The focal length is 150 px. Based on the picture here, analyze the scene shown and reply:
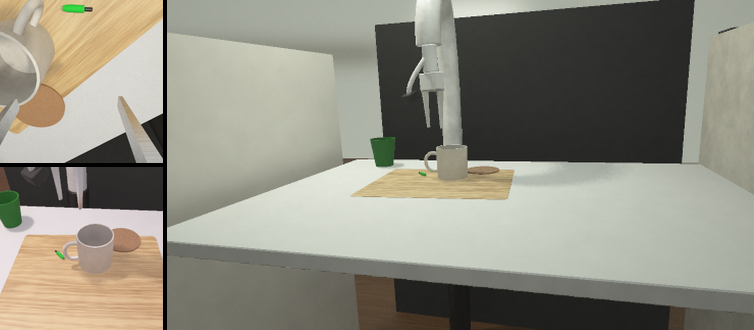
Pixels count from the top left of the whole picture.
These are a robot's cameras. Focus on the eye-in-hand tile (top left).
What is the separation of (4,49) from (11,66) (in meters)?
0.03

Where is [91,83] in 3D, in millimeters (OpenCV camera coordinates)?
(17, 4, 257)

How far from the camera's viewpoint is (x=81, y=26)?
20.9cm

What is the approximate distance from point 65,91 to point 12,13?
0.479ft

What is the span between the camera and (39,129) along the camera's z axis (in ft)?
1.03

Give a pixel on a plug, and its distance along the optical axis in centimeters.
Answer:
(76, 8), 18.9 centimeters

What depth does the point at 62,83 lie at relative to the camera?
0.26 meters

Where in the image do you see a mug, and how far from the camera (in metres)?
(12, 60), 0.232 metres

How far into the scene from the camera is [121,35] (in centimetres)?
21.4

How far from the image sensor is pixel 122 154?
56.7 cm

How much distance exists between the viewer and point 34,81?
0.688 ft

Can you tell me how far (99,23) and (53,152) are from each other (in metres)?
0.30

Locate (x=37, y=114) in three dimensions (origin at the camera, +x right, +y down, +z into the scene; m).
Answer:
(-0.085, 0.064, 0.287)

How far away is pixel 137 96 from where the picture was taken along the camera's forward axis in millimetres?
269

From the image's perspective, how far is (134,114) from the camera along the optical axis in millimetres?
289

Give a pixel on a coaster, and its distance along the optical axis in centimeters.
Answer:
(42, 108), 28.0 centimeters
